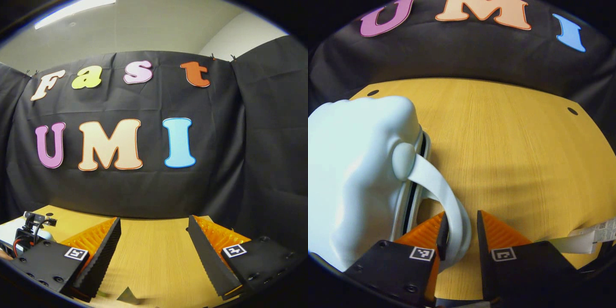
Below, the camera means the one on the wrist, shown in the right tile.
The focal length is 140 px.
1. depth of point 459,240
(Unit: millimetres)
106
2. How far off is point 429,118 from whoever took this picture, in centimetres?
32.9
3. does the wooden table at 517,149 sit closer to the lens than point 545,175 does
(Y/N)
N.
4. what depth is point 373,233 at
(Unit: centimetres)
8.1
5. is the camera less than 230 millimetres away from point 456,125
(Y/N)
N.
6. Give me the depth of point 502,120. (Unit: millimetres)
335
